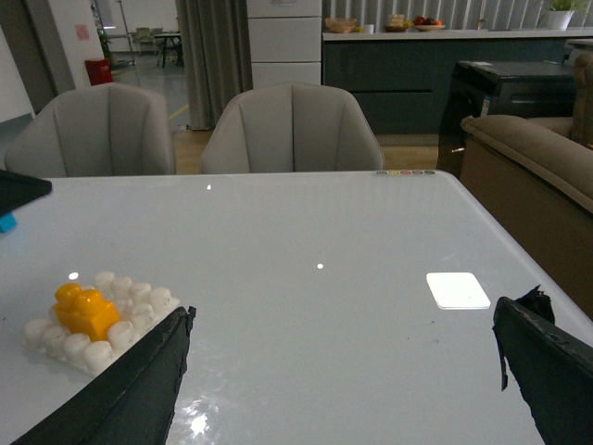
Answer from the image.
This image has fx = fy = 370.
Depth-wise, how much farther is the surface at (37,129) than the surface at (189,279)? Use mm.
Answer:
Close to 486 mm.
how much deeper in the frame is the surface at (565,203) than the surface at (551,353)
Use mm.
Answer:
Depth difference is 981 mm.
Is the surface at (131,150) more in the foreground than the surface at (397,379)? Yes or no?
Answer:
no
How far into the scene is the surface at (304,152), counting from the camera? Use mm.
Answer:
About 1027 mm from the camera.
